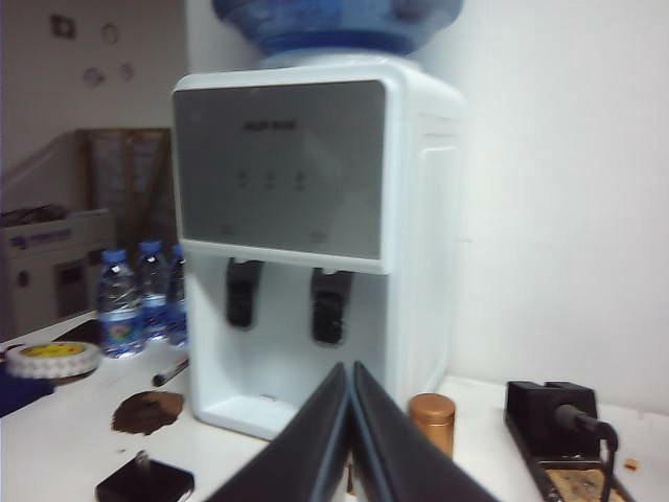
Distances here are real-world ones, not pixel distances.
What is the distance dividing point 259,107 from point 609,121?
15.57 inches

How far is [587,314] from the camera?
0.586 metres

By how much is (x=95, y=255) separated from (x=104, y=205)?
269mm

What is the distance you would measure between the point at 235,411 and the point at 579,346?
42.7 cm

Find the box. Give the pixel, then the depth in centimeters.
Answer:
(144, 483), 43.1 centimeters

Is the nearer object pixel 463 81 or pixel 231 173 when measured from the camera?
pixel 231 173

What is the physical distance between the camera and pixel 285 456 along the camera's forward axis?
0.207ft

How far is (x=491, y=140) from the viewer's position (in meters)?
0.589

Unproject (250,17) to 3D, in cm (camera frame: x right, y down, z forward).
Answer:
(-9.4, -24.2, 49.8)

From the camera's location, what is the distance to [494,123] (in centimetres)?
58.4

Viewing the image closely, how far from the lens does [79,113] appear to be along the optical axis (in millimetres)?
1983

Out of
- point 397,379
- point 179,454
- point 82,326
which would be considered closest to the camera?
point 397,379

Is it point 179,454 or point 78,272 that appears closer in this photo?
point 179,454

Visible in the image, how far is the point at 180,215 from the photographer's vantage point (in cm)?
48.6

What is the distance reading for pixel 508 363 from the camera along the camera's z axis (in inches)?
25.01

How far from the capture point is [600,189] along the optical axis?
0.556 metres

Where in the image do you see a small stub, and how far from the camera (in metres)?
(141, 459), 0.457 metres

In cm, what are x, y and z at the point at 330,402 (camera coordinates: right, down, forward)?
(-0.2, 2.6, 8.2)

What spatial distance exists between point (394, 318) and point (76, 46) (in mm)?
2087
